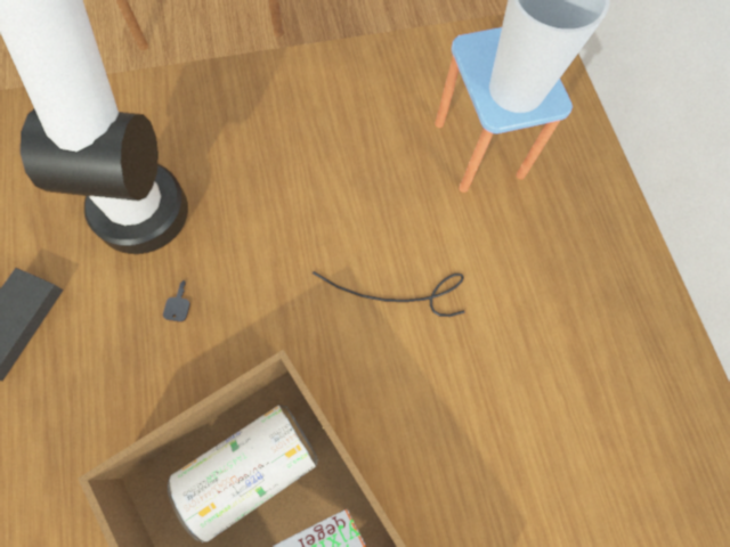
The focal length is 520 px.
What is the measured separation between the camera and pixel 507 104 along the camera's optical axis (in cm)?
50.6

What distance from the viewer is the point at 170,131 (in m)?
0.648

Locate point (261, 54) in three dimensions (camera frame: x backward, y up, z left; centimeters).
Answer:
(-69.5, 29.2, 13.7)

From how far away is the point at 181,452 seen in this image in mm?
517

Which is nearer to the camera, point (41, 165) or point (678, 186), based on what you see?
point (41, 165)

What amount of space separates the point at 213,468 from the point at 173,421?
5.4 centimetres

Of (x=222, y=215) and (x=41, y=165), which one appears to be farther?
(x=222, y=215)

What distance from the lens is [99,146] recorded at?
1.480 ft

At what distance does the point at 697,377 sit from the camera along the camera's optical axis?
565 millimetres

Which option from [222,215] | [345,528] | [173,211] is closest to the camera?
[345,528]

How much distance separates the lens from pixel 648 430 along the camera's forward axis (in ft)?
1.785

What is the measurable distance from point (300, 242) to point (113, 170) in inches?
8.41

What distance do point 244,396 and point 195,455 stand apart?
0.245 feet

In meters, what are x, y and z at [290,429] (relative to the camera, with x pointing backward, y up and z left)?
(-0.466, -0.139, 0.067)

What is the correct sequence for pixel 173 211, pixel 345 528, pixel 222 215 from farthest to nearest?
1. pixel 222 215
2. pixel 173 211
3. pixel 345 528

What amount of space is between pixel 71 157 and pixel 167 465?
0.988 feet

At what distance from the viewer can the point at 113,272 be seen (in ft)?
1.910

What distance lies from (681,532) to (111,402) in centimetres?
58.2

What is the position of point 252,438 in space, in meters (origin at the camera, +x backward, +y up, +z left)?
(-0.467, -0.147, 0.100)

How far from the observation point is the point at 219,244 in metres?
0.599

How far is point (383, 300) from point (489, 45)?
0.951 ft

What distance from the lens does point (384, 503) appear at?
0.511 m
